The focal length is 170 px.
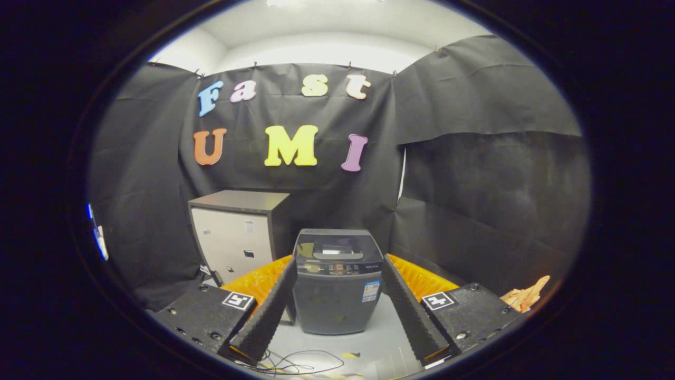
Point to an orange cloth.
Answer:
(526,295)

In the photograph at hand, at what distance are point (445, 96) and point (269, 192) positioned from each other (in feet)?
4.102

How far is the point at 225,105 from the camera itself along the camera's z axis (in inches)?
35.00

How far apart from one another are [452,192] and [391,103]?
85.2cm

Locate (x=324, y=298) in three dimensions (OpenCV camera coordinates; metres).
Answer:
(-0.076, 0.512, 0.568)

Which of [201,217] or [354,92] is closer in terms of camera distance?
[201,217]

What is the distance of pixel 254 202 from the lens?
0.601m

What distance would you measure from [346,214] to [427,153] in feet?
2.375

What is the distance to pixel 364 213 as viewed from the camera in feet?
3.964

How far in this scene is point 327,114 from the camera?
1.043m

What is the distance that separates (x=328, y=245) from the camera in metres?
0.790

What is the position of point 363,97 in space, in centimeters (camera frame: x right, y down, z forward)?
(15.4, -78.5, 104.4)

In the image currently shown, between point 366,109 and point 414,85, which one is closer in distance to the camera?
point 414,85

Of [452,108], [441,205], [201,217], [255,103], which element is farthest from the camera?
[255,103]

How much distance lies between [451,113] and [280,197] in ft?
3.079

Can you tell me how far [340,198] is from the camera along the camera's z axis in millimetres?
1185

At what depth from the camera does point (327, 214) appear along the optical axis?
3.910 ft

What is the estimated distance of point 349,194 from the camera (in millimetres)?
1185
